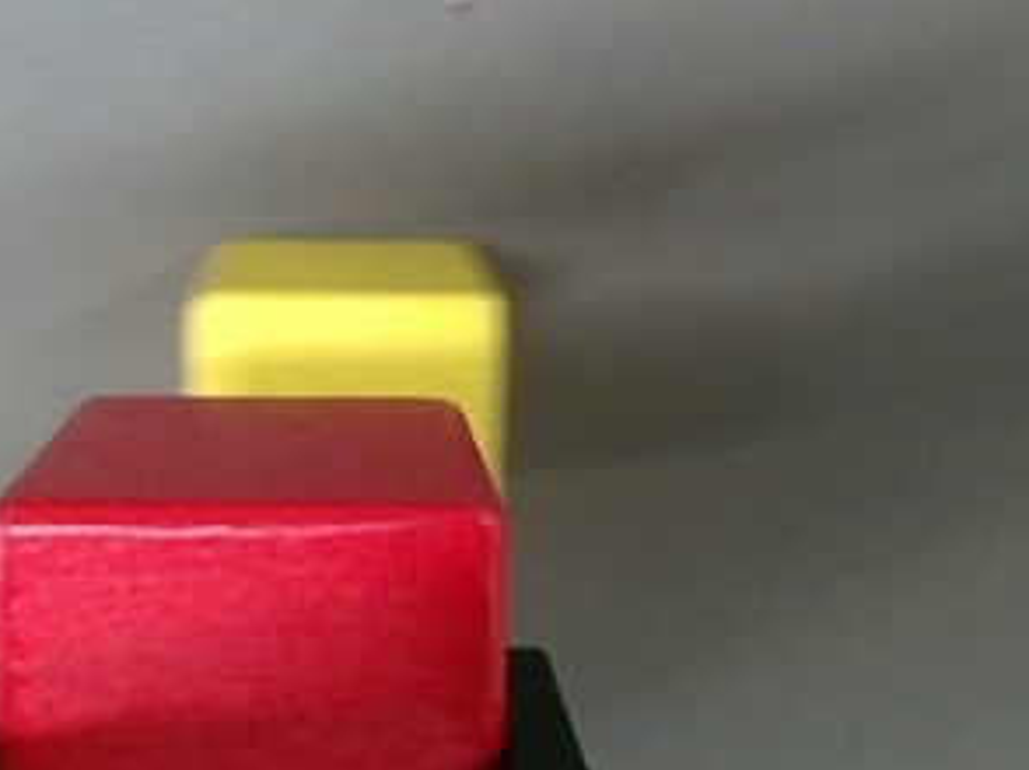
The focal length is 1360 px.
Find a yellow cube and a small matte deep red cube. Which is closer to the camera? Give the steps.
Yellow cube: at (348, 355), depth ≈ 22.2 cm
Small matte deep red cube: at (246, 736), depth ≈ 13.3 cm
Depths: 13.3 < 22.2
Answer: small matte deep red cube
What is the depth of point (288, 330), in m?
0.222
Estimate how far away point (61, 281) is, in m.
0.266
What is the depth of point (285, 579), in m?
0.132
